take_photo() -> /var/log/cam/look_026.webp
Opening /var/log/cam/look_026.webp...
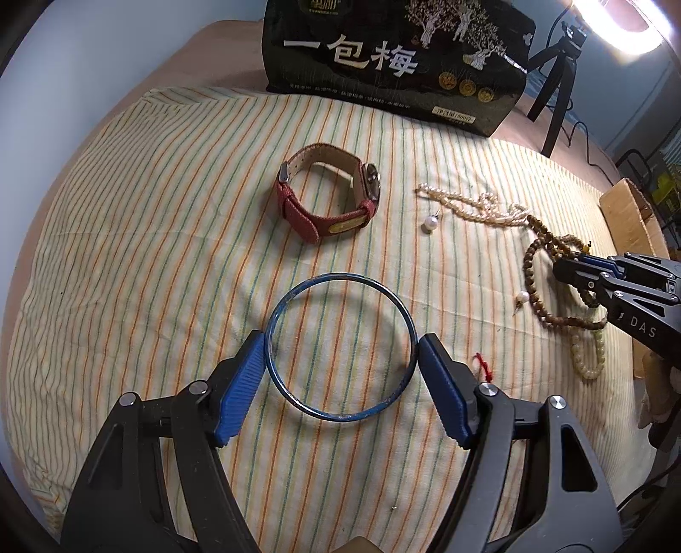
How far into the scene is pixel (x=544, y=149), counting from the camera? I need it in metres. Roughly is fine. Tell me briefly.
0.25 m, roughly.

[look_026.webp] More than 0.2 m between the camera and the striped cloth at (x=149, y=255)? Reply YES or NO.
NO

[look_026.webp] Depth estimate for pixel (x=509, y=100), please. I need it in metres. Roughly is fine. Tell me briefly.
Roughly 0.17 m.

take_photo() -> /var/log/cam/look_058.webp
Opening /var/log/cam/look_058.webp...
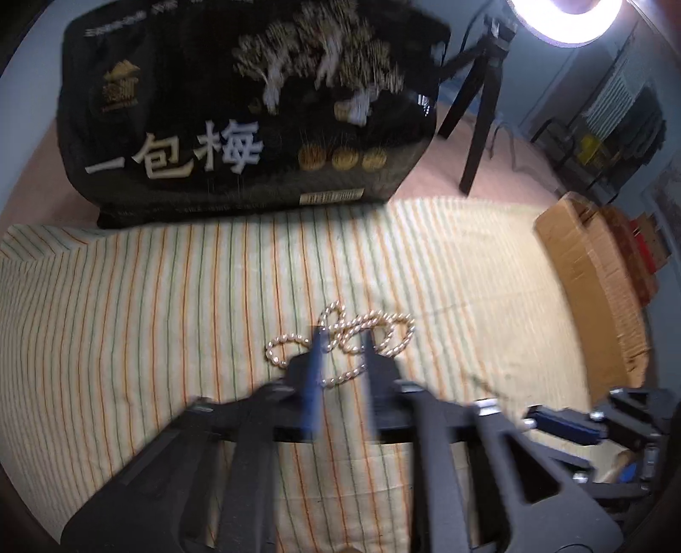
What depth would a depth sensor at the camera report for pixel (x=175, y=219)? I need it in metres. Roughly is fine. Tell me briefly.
Estimated at 0.15 m.

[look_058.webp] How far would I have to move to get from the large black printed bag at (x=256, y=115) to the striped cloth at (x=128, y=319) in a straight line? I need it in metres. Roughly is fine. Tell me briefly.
~0.13 m

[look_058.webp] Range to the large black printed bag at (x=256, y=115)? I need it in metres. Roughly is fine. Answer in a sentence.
I'd say 0.12 m.

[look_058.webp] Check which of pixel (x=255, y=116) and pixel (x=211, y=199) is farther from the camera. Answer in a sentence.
That would be pixel (x=211, y=199).

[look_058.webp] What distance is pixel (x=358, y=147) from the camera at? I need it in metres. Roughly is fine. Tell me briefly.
Roughly 0.15 m from the viewpoint.

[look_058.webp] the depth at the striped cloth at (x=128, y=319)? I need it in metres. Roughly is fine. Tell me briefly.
Close to 0.11 m.

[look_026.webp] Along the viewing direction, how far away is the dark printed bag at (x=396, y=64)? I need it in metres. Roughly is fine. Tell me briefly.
About 0.17 m from the camera.

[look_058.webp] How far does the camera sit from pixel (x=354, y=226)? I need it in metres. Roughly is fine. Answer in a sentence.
It's about 0.19 m away.

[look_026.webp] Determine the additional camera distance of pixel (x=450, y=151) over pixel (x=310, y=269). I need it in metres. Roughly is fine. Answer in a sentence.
That's about 0.06 m.

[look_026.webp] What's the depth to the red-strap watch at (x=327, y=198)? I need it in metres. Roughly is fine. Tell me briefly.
0.16 m from the camera.

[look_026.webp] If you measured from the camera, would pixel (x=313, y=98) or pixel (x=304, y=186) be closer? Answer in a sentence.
Pixel (x=304, y=186) is the nearer one.

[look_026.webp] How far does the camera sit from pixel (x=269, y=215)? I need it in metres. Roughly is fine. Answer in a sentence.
It's about 0.15 m away.

